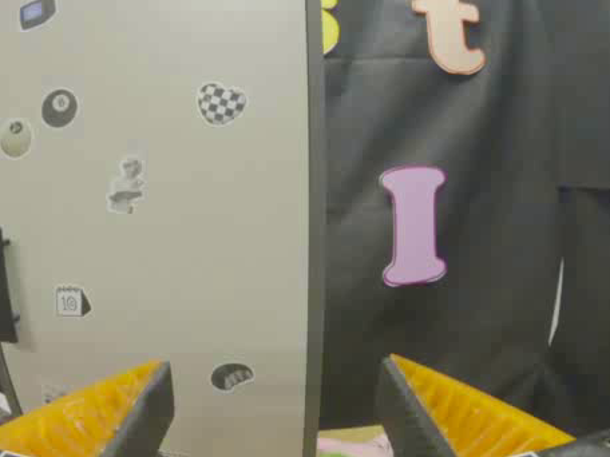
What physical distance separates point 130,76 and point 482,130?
2.744ft

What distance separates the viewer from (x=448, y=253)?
1003 millimetres

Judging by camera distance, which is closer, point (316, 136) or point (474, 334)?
point (316, 136)

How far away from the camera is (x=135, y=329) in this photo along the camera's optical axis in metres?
0.424

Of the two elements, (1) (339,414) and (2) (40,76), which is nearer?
(2) (40,76)

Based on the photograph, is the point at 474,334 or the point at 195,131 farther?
the point at 474,334

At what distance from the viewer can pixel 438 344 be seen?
103.2 centimetres

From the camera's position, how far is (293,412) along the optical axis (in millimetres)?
456

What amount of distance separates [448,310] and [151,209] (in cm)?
83.9

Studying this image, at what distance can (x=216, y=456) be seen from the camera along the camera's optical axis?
0.462 meters

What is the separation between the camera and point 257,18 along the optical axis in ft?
1.260

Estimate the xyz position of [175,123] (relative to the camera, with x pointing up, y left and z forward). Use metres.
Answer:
(0.116, 0.125, 0.395)

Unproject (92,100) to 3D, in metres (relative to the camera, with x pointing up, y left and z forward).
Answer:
(0.147, 0.215, 0.382)

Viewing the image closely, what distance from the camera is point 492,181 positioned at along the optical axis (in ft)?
3.213

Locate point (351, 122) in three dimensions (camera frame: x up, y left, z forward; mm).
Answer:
(276, -108, 956)

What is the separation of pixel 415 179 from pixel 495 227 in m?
0.249

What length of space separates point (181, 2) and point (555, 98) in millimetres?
971

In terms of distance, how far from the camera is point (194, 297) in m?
0.424

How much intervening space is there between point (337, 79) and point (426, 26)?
292mm

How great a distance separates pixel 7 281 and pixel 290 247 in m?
0.326

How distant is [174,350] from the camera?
43.2 cm
